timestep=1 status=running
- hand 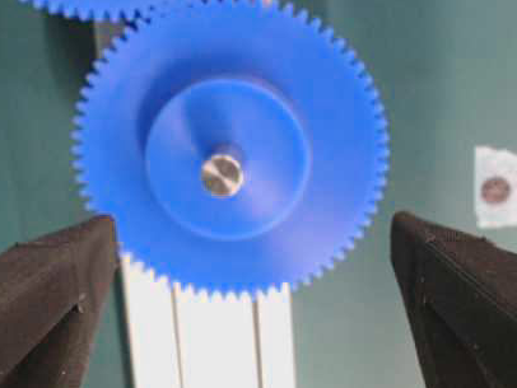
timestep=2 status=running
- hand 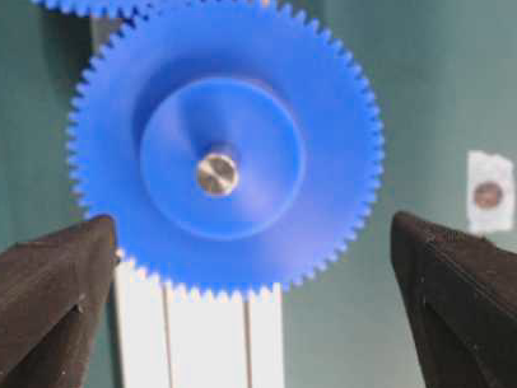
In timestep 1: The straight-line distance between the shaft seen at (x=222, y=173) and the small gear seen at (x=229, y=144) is two centimetres.
